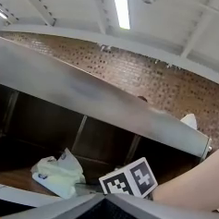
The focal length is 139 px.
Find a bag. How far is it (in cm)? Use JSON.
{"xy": [56, 173], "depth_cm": 37.3}
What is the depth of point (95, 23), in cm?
252.8
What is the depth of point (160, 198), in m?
0.225
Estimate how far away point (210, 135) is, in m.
2.024
